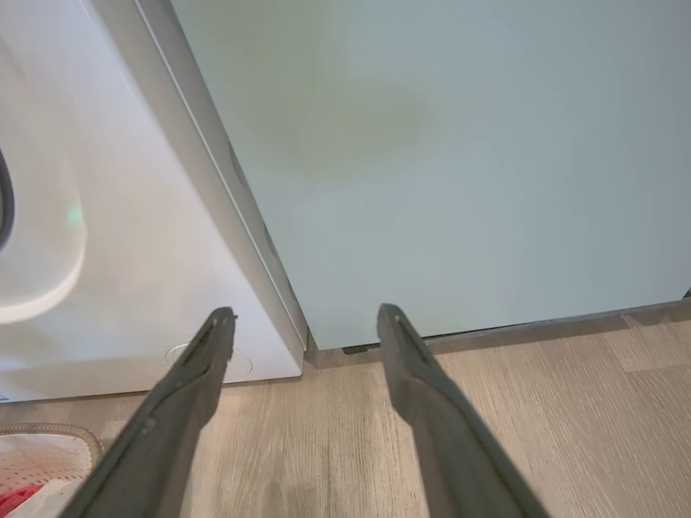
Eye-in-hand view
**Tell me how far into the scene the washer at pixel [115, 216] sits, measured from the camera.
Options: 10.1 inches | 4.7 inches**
10.1 inches

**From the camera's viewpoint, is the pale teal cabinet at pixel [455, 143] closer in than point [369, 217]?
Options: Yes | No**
Yes

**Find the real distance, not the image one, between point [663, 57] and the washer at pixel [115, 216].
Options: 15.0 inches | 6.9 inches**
15.0 inches

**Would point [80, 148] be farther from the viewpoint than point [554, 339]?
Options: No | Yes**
No

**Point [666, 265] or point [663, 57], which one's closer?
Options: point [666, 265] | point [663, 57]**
point [663, 57]

